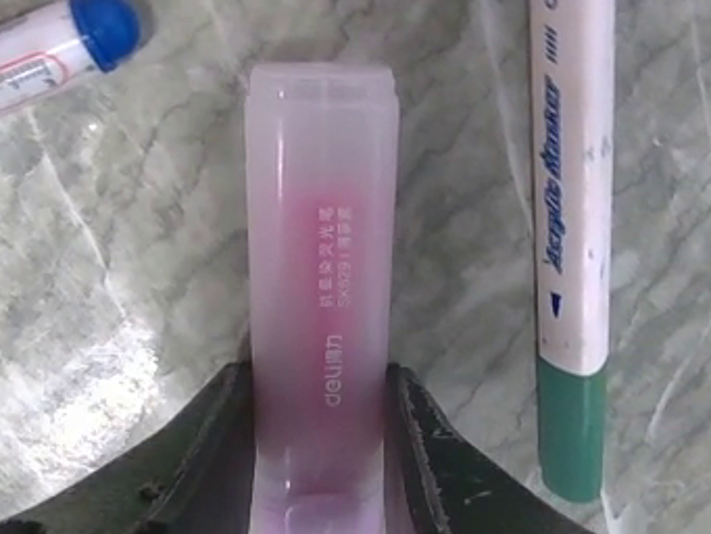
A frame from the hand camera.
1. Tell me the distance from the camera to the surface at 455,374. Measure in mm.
156
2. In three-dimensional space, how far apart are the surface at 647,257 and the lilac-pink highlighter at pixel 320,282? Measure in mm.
63
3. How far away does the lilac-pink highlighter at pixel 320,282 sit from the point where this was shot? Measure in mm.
131
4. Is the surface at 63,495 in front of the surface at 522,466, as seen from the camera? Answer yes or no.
Yes
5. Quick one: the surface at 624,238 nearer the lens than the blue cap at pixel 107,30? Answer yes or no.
No
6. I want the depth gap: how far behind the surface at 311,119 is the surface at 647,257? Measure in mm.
28
